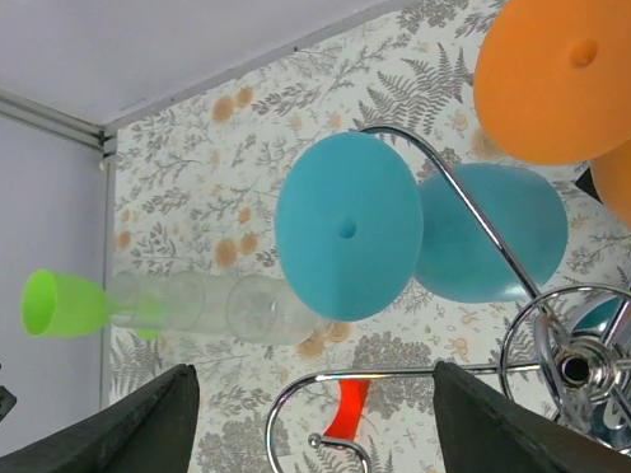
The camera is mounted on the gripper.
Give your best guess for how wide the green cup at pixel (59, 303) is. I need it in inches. 4.1 inches
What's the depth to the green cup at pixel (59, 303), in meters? 0.648 meters
